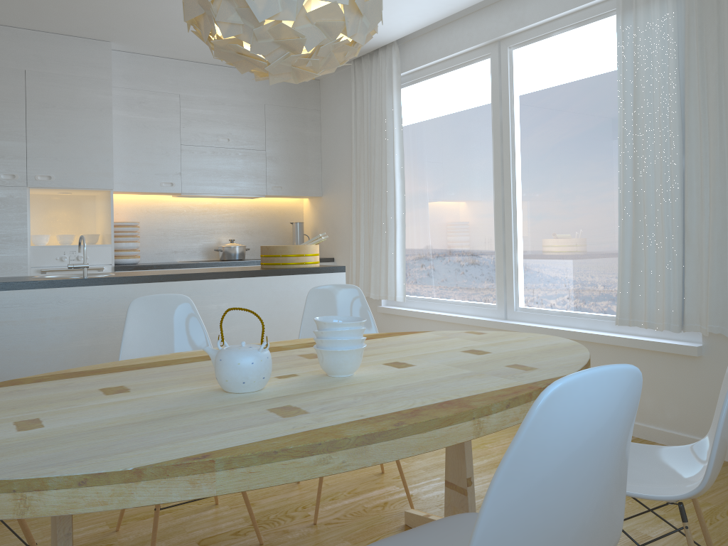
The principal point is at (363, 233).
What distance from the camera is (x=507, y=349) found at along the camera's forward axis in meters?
2.13

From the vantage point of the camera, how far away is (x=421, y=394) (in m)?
1.54

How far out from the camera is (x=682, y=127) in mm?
3144

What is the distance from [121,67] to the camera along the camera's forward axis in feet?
16.9

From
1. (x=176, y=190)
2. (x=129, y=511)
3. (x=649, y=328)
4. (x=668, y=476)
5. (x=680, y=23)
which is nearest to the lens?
(x=668, y=476)

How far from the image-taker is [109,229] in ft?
16.2

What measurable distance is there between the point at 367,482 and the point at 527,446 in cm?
214

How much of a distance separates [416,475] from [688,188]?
192 cm

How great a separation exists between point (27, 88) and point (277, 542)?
3.80 metres

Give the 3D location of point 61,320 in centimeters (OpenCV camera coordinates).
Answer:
(-146, 42, 304)

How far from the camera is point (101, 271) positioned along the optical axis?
191 inches

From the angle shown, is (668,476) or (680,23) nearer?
(668,476)

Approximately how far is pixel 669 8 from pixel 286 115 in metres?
3.62

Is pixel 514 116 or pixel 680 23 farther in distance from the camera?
pixel 514 116

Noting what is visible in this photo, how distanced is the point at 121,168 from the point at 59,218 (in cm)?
69

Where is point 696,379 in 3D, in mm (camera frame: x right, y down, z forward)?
(1675, 736, 3172)

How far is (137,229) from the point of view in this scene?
5.34 meters

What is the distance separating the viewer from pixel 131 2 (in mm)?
4129

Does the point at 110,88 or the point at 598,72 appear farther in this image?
the point at 110,88

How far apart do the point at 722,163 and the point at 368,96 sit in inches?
121

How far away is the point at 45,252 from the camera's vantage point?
15.2ft

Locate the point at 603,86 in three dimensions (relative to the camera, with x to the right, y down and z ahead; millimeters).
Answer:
(1409, -863, 3694)

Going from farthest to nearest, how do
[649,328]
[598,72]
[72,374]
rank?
[598,72] > [649,328] > [72,374]
